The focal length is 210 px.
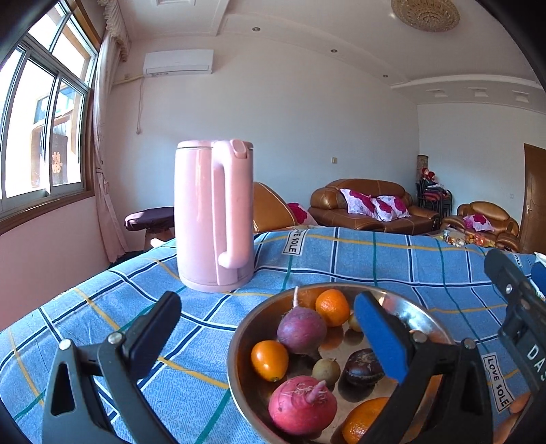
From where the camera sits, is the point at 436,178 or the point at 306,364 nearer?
the point at 306,364

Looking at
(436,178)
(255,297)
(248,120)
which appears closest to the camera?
(255,297)

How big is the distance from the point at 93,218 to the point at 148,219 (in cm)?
59.5

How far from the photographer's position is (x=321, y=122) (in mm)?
2498

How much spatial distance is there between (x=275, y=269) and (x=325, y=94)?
299.5 cm

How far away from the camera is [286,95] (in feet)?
7.336

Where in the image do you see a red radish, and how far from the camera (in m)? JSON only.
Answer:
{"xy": [302, 405], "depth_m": 0.098}

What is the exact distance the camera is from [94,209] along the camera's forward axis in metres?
1.450

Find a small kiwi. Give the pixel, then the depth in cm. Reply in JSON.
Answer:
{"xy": [327, 371], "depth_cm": 14.6}

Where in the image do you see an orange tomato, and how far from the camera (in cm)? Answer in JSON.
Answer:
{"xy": [270, 360], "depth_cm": 15.1}

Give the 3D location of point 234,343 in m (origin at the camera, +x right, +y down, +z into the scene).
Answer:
(-0.029, 0.098, 0.167)

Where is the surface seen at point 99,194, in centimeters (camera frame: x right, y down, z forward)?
(-161.9, -38.2, 151.6)

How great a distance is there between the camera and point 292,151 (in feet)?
8.084

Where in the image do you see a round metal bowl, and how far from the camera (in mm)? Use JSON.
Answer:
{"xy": [254, 319], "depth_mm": 202}

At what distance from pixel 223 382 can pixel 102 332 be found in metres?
0.160

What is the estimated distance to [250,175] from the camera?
0.728ft

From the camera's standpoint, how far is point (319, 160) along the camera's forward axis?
2621 millimetres

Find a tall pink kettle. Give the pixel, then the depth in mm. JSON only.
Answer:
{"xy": [215, 219], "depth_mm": 272}

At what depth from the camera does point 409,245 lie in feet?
1.123

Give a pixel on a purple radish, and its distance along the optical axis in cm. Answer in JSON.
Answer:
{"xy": [301, 330], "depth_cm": 16.8}

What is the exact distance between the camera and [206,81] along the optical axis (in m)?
1.860

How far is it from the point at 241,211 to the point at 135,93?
8.271 ft

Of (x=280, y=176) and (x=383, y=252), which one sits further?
(x=280, y=176)
